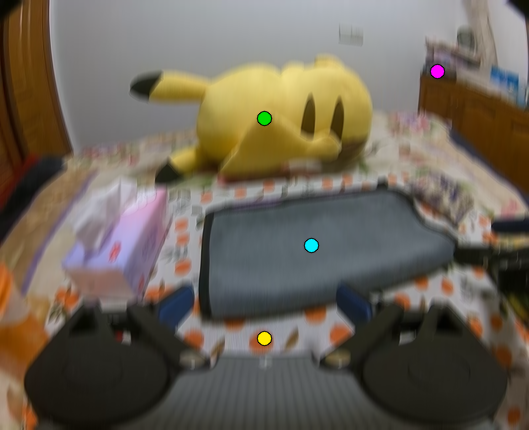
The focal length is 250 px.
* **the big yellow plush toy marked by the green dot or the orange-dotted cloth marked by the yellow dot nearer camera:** the orange-dotted cloth
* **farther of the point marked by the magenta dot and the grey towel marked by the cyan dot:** the point marked by the magenta dot
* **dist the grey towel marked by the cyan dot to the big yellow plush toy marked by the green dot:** 8 inches
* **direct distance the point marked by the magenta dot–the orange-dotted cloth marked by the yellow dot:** 74 inches
